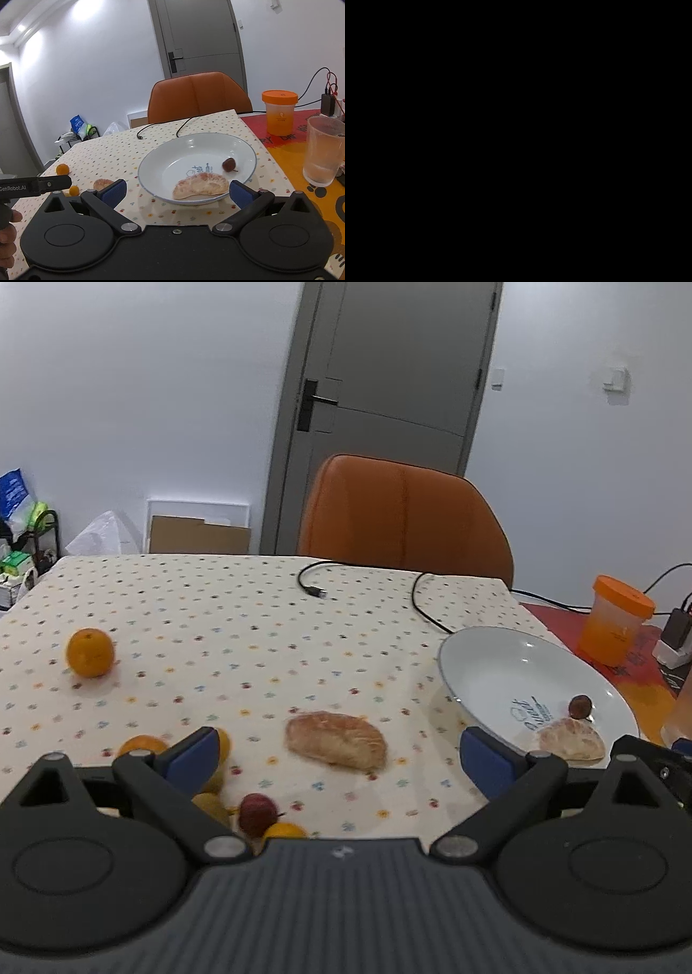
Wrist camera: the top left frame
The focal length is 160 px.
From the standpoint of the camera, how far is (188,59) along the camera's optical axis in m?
1.533

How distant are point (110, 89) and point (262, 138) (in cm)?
176.8

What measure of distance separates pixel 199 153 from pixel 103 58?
1785 millimetres

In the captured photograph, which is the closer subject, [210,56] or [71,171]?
[71,171]

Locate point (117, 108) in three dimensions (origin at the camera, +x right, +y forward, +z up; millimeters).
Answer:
(-712, 1787, 404)

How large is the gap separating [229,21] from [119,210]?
74.61 inches

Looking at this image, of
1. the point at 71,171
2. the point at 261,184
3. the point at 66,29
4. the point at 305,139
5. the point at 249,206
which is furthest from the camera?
the point at 66,29

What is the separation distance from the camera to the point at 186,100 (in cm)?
71.0

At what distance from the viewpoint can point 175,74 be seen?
1609 millimetres

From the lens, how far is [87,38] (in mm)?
1402

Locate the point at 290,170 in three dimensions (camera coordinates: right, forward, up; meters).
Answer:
(0.210, 0.241, -0.052)

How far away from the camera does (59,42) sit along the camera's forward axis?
137.8 centimetres

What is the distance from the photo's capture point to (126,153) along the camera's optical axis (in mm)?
434

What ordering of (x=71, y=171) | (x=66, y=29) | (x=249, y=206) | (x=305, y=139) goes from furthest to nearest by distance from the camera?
(x=66, y=29) → (x=71, y=171) → (x=305, y=139) → (x=249, y=206)

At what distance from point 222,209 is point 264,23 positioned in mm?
1292

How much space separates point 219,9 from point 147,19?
31.09 inches

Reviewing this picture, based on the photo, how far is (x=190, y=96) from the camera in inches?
28.27

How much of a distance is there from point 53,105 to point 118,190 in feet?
8.092

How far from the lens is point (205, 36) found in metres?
1.409

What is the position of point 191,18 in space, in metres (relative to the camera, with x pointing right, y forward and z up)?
(0.148, 1.327, 1.315)

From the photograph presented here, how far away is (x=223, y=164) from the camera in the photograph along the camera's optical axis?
26.6 centimetres

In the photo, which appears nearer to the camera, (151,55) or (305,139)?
(305,139)

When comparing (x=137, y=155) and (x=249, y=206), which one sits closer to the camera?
(x=249, y=206)
